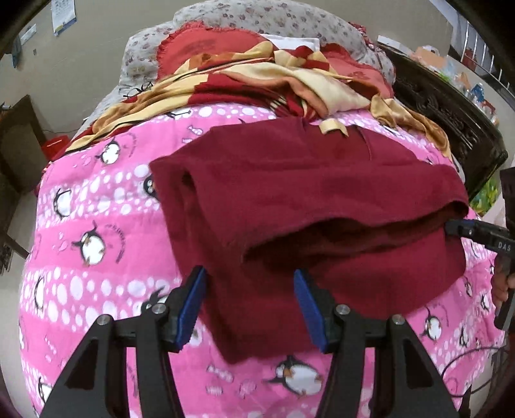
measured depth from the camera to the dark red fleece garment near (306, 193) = 6.4 inches
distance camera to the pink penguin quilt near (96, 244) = 6.6 inches
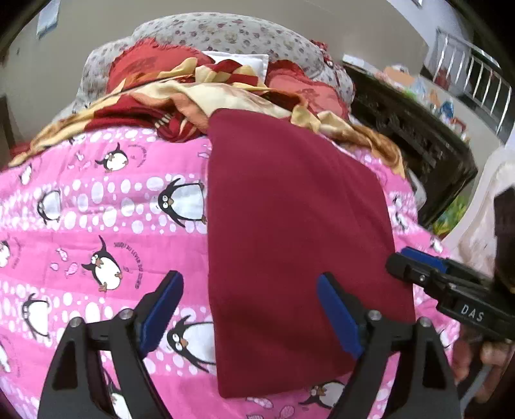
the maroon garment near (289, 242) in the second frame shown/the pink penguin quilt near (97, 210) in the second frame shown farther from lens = The pink penguin quilt
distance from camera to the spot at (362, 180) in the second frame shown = 7.6 inches
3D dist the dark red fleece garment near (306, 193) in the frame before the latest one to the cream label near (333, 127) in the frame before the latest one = 4.9 inches
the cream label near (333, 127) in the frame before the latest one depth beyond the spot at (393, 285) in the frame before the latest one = 3.3 inches
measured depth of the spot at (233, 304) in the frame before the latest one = 5.5 inches
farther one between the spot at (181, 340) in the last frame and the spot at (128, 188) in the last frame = The spot at (128, 188) in the last frame
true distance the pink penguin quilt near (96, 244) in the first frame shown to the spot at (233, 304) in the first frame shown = 6.4 inches
